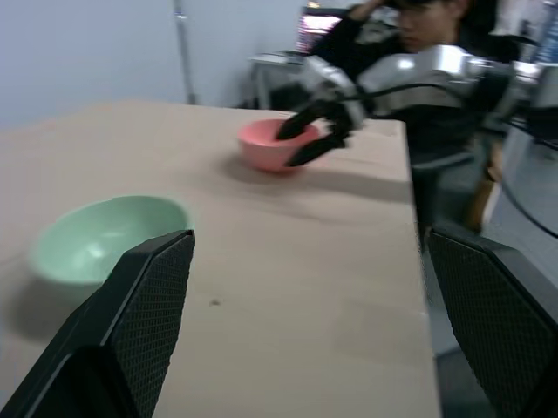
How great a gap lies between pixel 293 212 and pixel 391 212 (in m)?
0.124

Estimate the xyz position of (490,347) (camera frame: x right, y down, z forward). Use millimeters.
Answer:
(45, 29, 72)

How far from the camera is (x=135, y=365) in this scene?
63 mm

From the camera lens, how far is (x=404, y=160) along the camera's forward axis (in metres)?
0.577

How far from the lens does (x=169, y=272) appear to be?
0.083 metres

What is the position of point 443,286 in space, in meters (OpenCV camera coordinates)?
(0.045, 0.021, 0.094)

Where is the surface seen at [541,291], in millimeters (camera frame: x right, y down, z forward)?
(50, 15, 65)

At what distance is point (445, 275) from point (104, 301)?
82 mm

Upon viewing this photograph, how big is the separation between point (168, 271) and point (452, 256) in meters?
0.071

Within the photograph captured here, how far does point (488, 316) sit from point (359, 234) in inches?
12.64

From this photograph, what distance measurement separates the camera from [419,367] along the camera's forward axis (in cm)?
25.2

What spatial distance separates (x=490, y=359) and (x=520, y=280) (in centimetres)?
1.9

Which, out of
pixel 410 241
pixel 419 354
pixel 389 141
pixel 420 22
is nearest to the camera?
pixel 419 354

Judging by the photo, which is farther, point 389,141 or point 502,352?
point 389,141

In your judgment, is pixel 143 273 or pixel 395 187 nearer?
pixel 143 273

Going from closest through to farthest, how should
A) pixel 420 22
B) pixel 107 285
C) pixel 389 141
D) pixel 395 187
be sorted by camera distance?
pixel 107 285
pixel 395 187
pixel 389 141
pixel 420 22

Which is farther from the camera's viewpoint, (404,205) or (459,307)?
(404,205)

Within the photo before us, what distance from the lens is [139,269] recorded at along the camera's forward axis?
7.0 cm

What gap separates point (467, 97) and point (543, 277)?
15.44 inches

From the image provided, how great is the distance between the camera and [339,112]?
0.426 meters

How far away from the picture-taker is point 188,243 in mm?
100

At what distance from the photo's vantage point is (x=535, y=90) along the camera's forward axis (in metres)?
0.372

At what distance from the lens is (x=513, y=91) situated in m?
0.378
